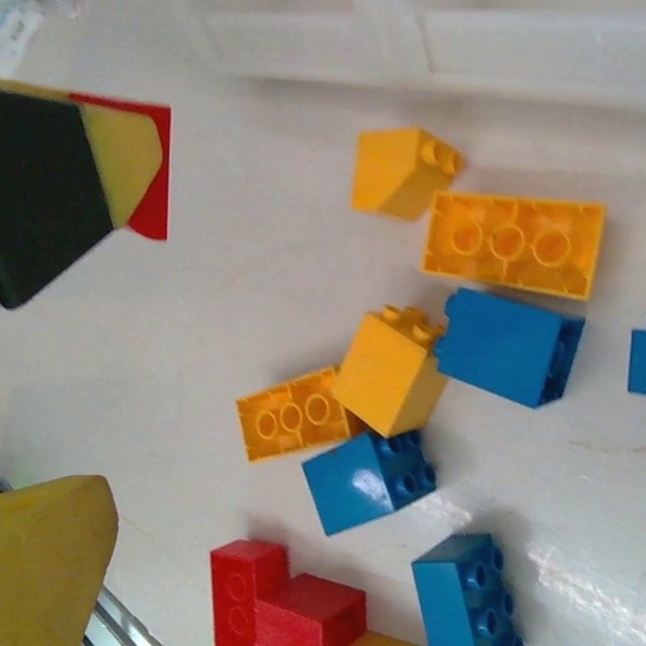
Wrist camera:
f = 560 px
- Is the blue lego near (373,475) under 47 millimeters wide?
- Yes.
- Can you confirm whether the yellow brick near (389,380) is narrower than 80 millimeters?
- Yes.
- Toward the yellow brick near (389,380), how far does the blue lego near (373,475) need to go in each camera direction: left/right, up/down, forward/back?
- Right 6 millimeters, up 37 millimeters, back 2 millimeters.
